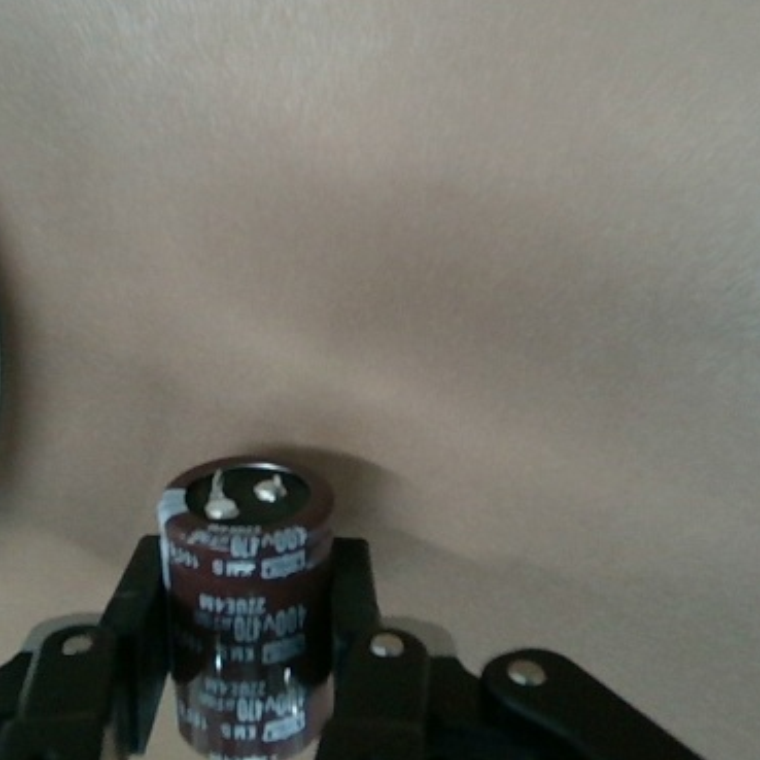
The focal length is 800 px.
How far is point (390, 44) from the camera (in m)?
0.142
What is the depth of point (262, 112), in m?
0.148
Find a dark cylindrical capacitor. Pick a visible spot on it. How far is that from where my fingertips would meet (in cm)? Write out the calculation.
Where the fingertips would meet: pixel (251, 611), depth ≈ 16.4 cm
Dark cylindrical capacitor: pixel (246, 522), depth ≈ 13.3 cm
Forward = object depth - fingertip depth = 13.3 - 16.4 = -3.1 cm
Right of the fingertips ≈ 0.1 cm
Down from the fingertips ≈ -2.7 cm
Straight-line distance = √(forward² + right² + down²) = √((-3.1)² + 0.1² + (-2.7)²) = 4.1 cm
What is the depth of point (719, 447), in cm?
15.0
